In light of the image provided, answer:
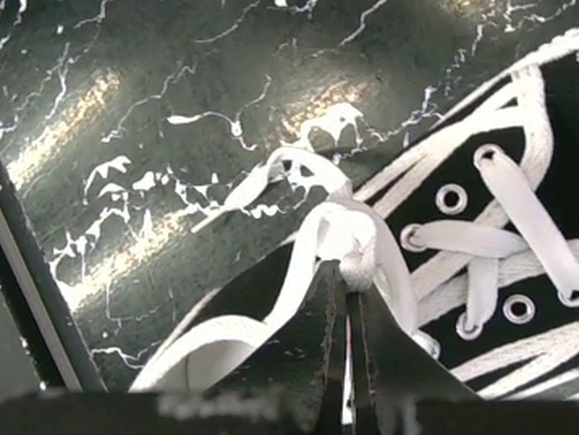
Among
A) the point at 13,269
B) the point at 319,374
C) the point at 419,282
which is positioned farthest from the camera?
the point at 13,269

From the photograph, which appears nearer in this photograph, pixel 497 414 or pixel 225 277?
pixel 497 414

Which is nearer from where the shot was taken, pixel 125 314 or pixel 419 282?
pixel 419 282

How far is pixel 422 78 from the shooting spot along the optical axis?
23.3 cm

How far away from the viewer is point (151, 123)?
0.31m

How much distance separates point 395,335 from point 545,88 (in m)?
0.11

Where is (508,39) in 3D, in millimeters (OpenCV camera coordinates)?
(77, -63, 215)

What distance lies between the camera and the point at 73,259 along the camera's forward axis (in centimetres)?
34.8

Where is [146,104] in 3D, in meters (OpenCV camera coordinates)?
(-0.067, -0.054, 0.307)

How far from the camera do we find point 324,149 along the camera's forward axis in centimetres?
25.9

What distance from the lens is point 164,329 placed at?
0.32 m

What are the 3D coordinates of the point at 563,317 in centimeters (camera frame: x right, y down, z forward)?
(7.8, 2.9, 17.3)

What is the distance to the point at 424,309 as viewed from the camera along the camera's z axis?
0.17 m

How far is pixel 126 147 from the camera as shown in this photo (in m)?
0.32

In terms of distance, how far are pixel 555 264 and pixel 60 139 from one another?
264 millimetres

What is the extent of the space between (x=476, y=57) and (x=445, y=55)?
0.01 metres

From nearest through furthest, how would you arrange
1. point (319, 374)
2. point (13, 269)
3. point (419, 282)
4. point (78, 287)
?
point (319, 374)
point (419, 282)
point (78, 287)
point (13, 269)

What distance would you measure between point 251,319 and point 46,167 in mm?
207

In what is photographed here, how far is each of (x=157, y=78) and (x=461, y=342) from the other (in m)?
0.19

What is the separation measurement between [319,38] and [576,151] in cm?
12.1

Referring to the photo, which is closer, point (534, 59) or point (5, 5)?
point (534, 59)

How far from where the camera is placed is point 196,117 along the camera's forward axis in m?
0.29

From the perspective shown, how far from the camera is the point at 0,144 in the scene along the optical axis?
14.51 inches
